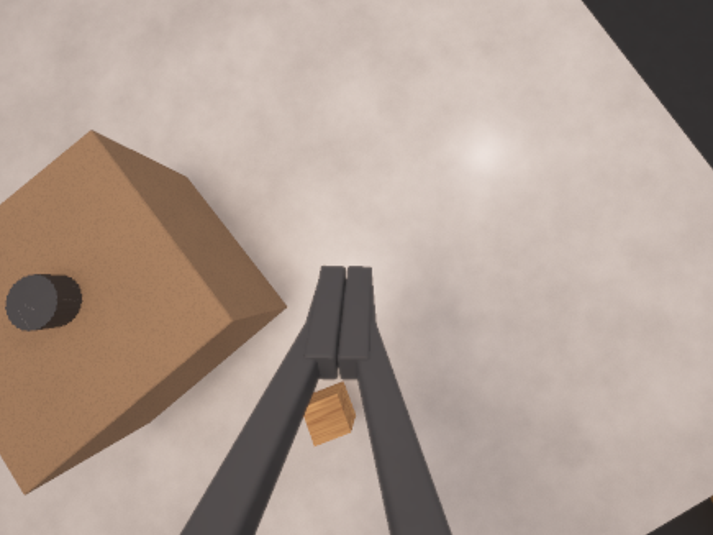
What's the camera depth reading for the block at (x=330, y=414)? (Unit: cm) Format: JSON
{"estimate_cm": 23.8}
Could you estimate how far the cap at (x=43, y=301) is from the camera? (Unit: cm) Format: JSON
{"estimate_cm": 18.4}
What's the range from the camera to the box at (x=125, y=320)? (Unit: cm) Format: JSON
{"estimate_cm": 19.3}
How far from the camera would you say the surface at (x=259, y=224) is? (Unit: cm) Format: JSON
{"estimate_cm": 28.1}
